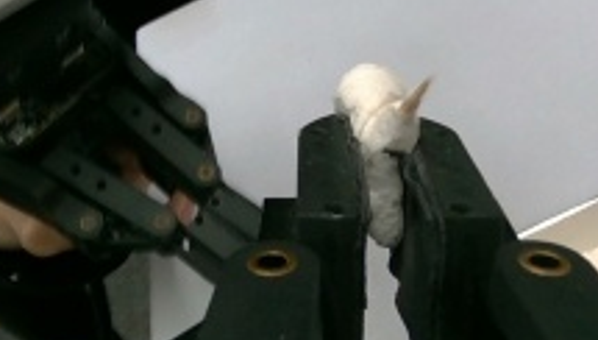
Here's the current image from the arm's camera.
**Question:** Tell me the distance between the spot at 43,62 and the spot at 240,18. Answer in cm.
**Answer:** 27.0 cm

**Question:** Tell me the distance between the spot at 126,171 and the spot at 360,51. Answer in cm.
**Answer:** 18.3 cm

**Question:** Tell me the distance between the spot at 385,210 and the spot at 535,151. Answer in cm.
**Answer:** 18.2 cm

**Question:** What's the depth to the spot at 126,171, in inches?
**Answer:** 8.6 in

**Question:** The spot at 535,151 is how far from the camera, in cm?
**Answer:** 25.9 cm

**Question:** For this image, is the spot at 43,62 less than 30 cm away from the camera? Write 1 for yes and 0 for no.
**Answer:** 1

